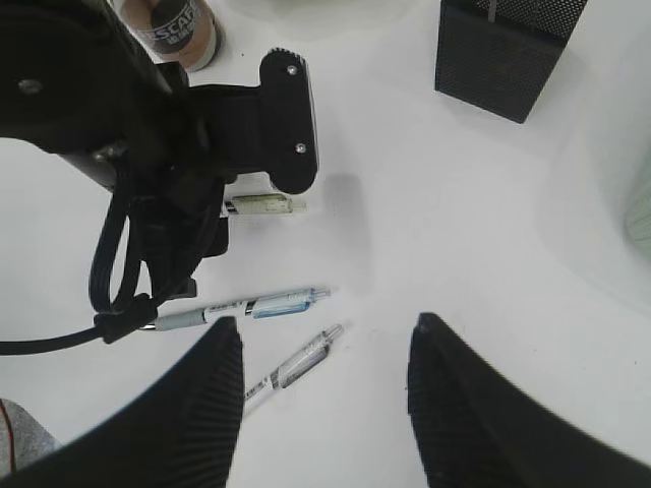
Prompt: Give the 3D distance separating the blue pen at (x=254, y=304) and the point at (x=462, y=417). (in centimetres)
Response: About 30.2 centimetres apart.

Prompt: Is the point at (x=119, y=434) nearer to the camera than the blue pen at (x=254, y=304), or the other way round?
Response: The point at (x=119, y=434), it seems.

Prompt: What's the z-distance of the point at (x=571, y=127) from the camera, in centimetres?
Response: Estimated at 36.3 centimetres.

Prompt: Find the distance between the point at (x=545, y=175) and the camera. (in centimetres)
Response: Roughly 36.0 centimetres from the viewpoint.

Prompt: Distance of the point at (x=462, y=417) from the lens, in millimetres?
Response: It's roughly 81 millimetres from the lens.

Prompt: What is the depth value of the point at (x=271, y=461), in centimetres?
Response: 35.5 centimetres.

